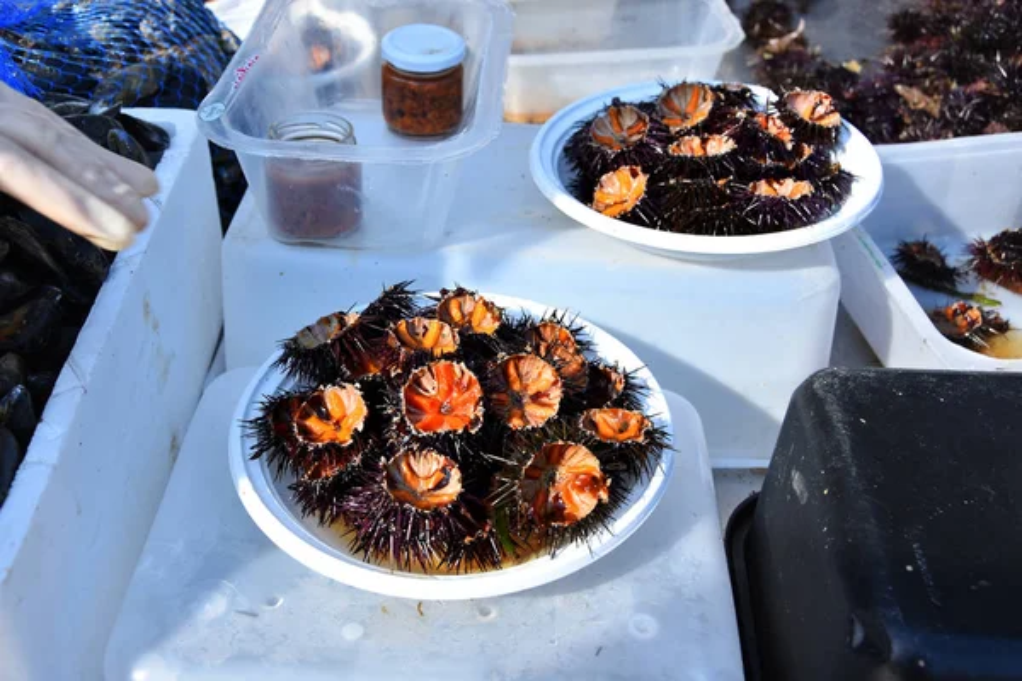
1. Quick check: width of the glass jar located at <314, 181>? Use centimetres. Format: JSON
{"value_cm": 6}
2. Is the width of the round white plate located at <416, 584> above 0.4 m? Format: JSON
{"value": false}
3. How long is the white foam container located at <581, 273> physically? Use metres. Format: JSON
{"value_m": 0.39}
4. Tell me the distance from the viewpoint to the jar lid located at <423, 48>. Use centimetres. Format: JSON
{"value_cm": 97}
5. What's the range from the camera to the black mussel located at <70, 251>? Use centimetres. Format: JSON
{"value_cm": 82}
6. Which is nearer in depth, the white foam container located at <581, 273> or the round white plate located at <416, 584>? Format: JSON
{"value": "round white plate"}
